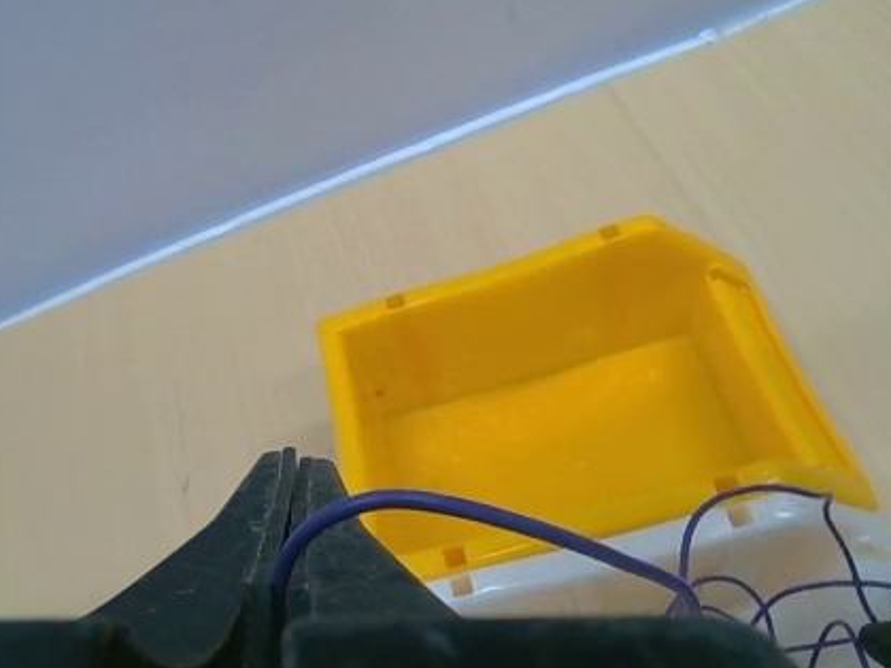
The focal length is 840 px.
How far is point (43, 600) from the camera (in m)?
0.41
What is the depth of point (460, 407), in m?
0.39
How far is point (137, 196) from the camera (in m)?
0.48
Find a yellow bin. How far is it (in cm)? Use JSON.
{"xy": [592, 383], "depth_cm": 37.1}
